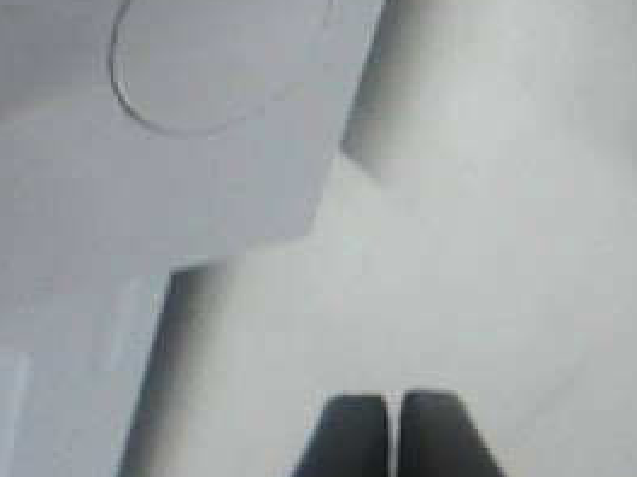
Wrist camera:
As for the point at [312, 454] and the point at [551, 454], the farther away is the point at [551, 454].
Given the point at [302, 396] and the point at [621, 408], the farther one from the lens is the point at [302, 396].
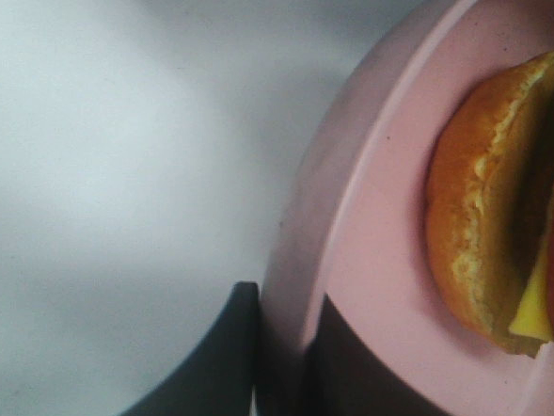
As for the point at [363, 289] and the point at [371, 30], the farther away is the point at [371, 30].
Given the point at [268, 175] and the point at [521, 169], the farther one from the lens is the point at [268, 175].
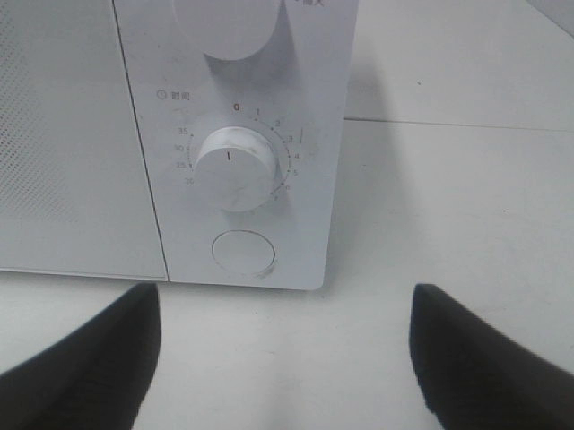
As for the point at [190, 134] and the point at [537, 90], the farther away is the point at [537, 90].
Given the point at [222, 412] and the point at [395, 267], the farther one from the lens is the point at [395, 267].
